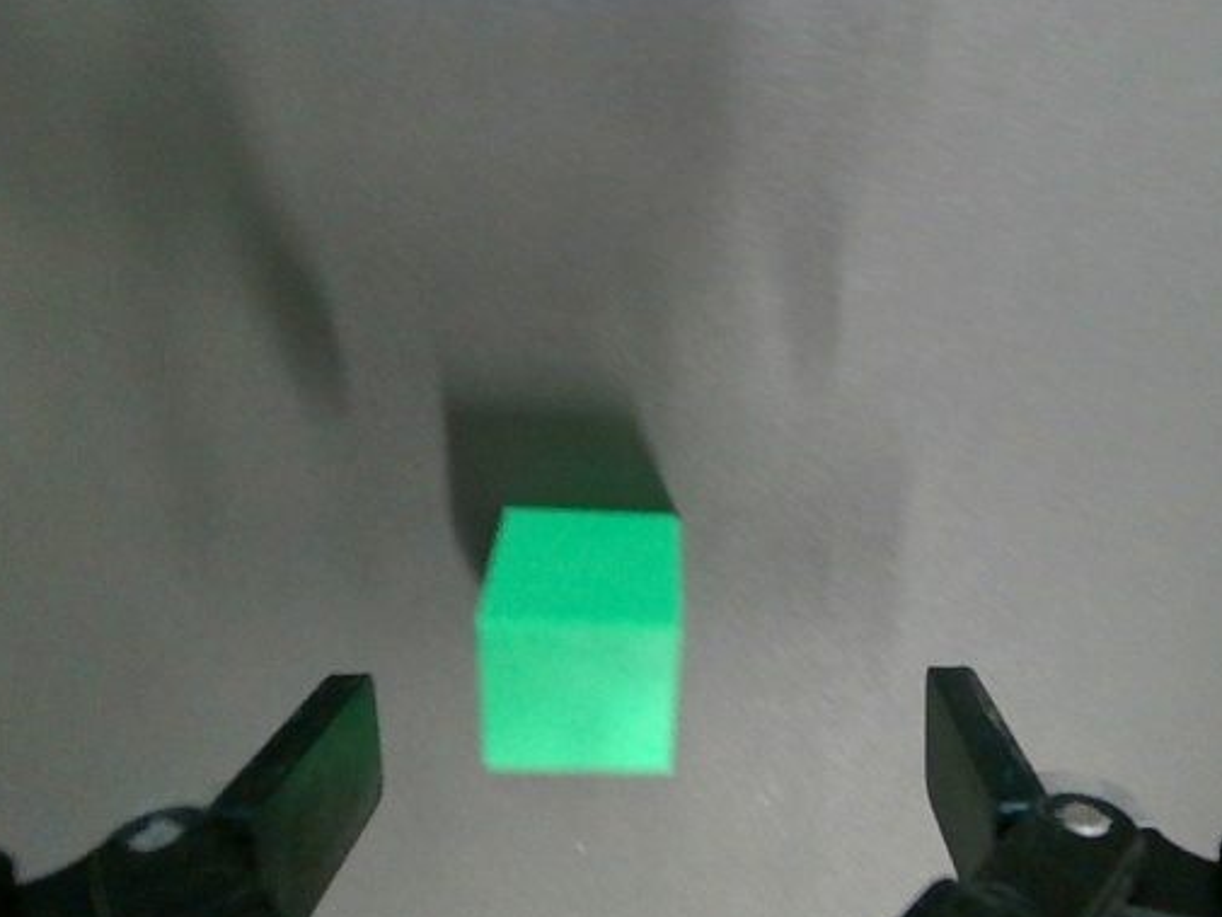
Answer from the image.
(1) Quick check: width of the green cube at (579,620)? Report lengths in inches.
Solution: 1.4 in.
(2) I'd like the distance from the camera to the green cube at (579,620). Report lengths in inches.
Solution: 6.4 in.
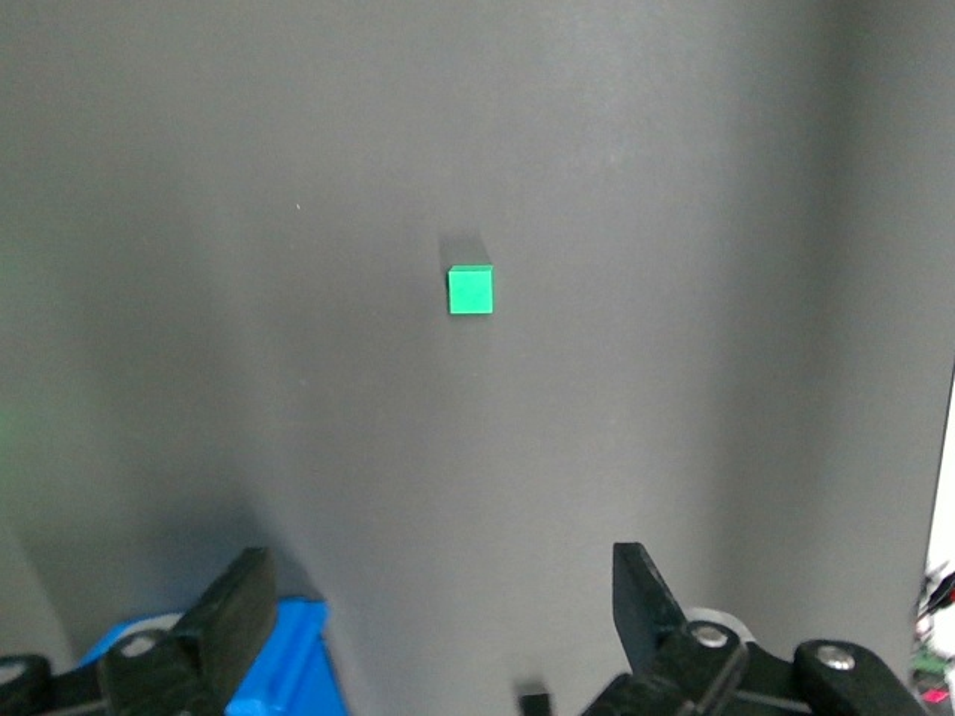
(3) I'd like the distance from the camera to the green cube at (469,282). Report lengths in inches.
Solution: 18.7 in.
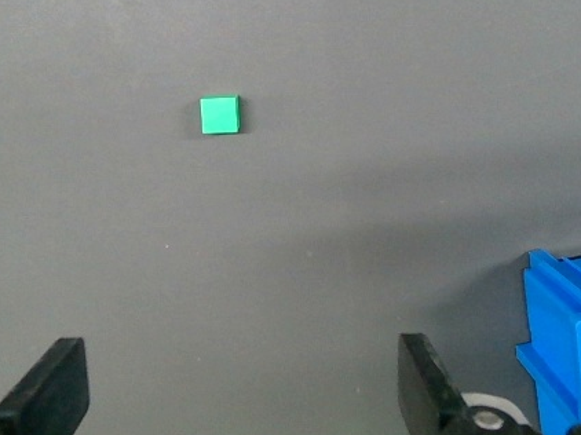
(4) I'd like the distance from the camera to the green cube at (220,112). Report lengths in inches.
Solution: 21.0 in.
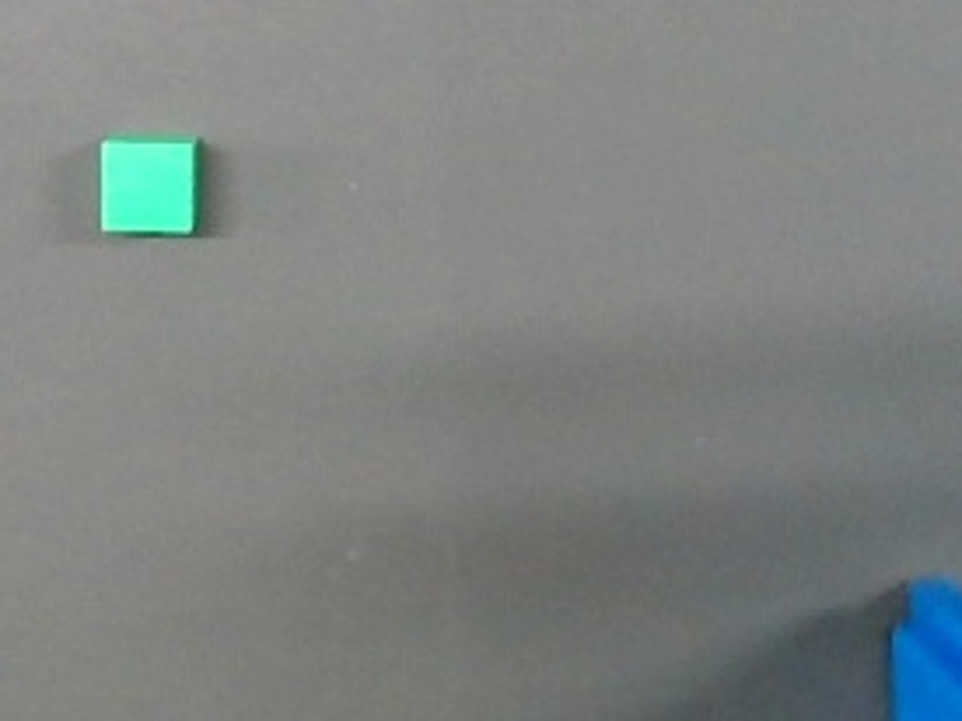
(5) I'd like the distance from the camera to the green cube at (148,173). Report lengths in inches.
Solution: 20.9 in.
